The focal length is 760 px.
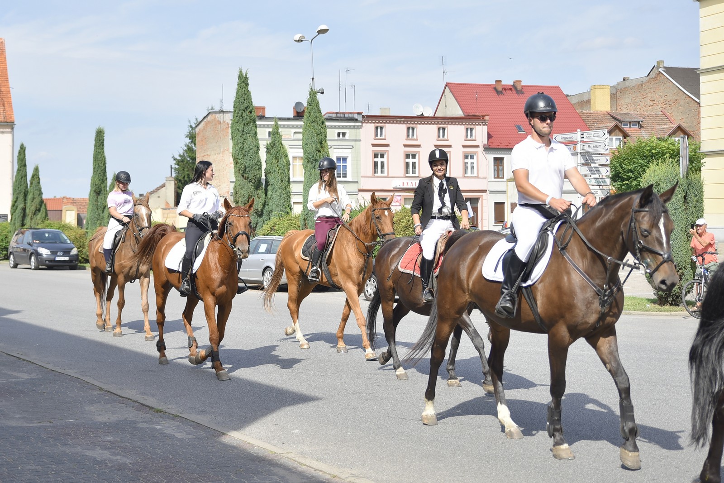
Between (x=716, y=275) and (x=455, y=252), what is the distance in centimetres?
267

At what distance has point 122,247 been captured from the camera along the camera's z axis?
14.1m

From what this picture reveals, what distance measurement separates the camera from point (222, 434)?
21.9ft

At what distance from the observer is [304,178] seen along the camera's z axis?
37562 millimetres

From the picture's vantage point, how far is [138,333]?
46.0ft

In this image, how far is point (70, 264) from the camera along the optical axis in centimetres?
3728

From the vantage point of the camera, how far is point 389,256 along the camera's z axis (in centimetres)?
1009

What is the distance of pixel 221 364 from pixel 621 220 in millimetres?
5962

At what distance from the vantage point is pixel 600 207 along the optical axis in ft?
19.4

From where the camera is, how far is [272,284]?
13.4 meters

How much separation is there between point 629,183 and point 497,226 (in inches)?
471

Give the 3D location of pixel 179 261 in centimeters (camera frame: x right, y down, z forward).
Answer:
(-253, 28, 1056)

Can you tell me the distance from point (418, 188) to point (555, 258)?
3740 millimetres

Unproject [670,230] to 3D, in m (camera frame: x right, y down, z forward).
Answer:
(2.17, -0.08, 5.36)

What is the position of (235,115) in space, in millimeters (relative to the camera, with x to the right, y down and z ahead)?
(-6842, -6830, 41281)

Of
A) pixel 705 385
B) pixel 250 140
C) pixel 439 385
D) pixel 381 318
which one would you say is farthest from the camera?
pixel 250 140

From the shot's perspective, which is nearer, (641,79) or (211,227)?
(211,227)

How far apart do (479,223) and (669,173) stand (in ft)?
150

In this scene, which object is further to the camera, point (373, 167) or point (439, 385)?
point (373, 167)

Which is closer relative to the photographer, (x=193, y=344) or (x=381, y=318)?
(x=193, y=344)

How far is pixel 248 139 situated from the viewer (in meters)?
41.5

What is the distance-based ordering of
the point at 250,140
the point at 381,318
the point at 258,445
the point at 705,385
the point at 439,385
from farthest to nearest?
the point at 250,140 > the point at 381,318 > the point at 439,385 > the point at 258,445 > the point at 705,385

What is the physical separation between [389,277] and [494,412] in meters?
2.85
